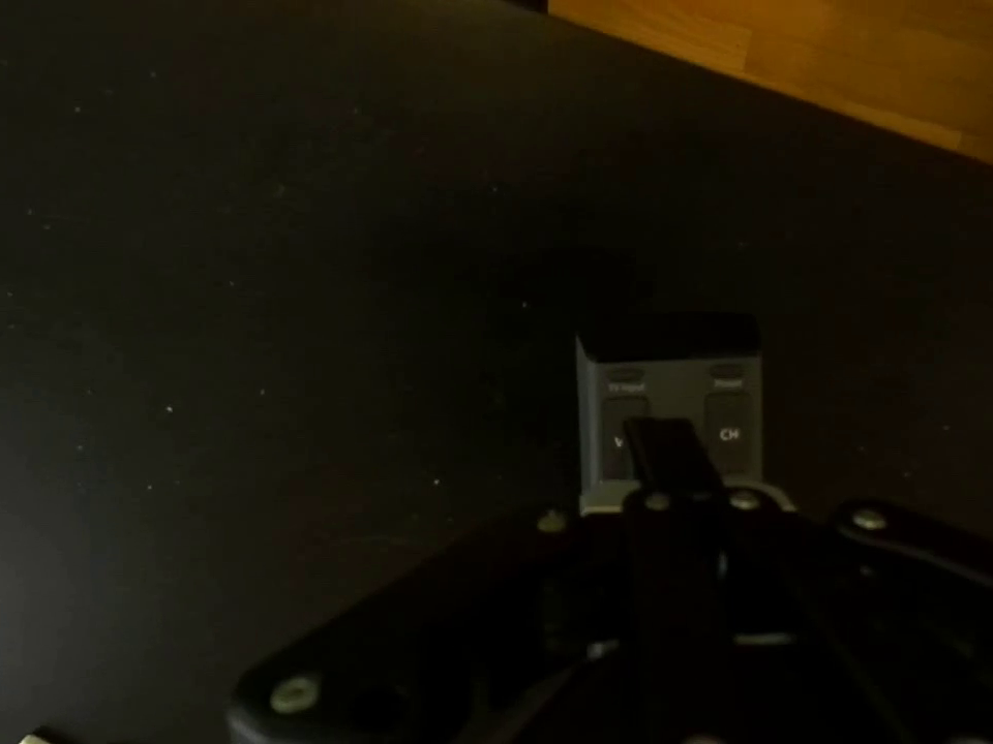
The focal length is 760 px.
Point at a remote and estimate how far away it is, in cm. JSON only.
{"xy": [681, 385], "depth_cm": 19.4}
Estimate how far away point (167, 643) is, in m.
0.21
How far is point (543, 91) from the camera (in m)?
0.19
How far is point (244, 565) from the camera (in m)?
0.21
